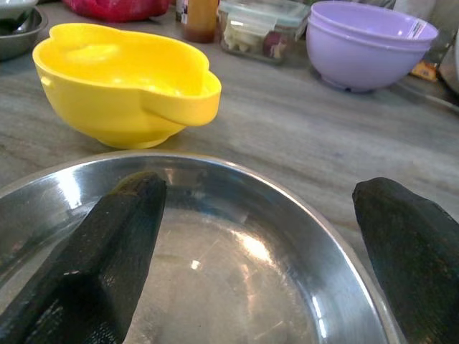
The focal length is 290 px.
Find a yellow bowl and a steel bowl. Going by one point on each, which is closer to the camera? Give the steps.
Yellow bowl: at (163, 79), depth ≈ 23.4 cm
Steel bowl: at (251, 268), depth ≈ 13.9 cm
Comparison: 13.9 < 23.4
Closer to the camera: steel bowl
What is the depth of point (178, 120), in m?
0.159
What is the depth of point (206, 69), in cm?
19.4
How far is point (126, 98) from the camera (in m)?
0.151
